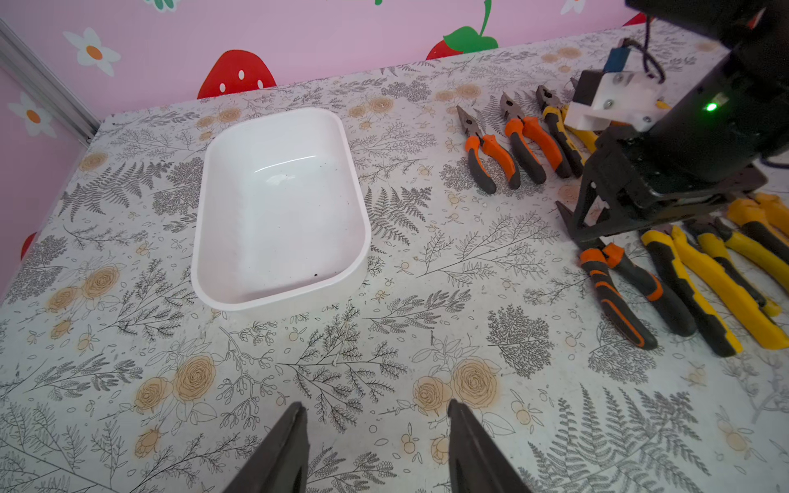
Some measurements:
**How far is it, along the gripper's heading, from the fingertips to the white storage box at (283, 223)? Measure in inches. Digits only.**
9.7

**Along the approach axis, how far is the orange-handled pliers at (522, 125) ahead of the jaws? Measure in inches. Digits only.**
13.0

**Where do I need to move, side to side and up and down, to be pointing at the orange-handled pliers at (522, 125)? Measure in inches.**
right 7.1 and up 2.6

